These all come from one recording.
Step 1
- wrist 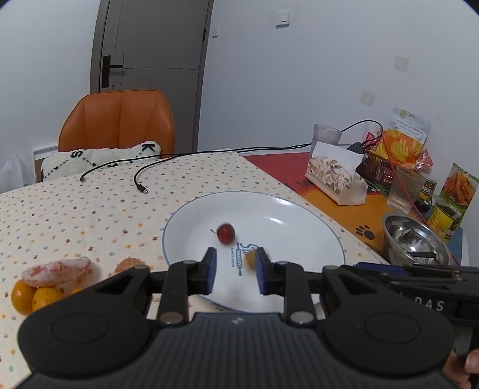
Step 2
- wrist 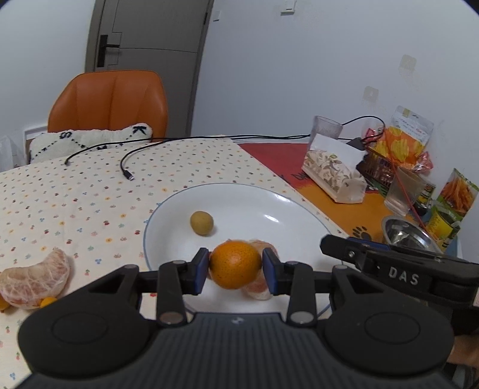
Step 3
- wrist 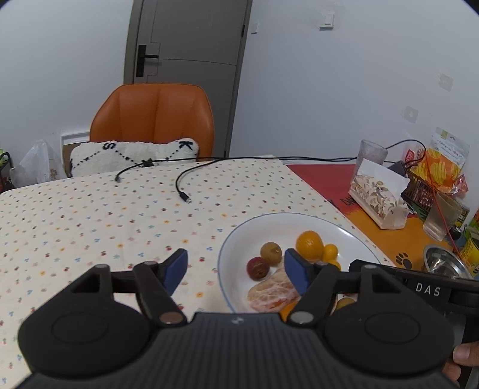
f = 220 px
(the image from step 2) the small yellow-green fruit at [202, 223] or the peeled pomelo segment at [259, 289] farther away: the small yellow-green fruit
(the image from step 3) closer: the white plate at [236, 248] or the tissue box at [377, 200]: the white plate
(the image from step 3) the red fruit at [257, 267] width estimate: 0.026 m
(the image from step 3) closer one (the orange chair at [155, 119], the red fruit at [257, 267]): the red fruit
